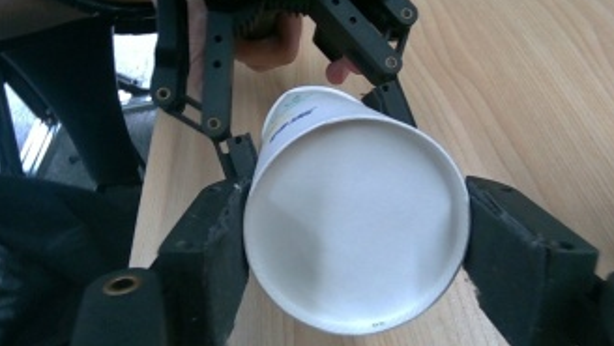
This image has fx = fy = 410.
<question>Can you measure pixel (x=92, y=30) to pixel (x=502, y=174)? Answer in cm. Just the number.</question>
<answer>35.4</answer>
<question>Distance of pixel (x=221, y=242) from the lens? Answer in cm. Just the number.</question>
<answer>7.7</answer>
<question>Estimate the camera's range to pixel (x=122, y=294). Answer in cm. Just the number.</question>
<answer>6.4</answer>
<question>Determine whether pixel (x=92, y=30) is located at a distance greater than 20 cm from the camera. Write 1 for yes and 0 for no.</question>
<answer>1</answer>
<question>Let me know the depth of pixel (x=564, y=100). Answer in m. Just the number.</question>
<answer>0.256</answer>
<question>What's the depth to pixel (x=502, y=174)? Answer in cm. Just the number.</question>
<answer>22.7</answer>
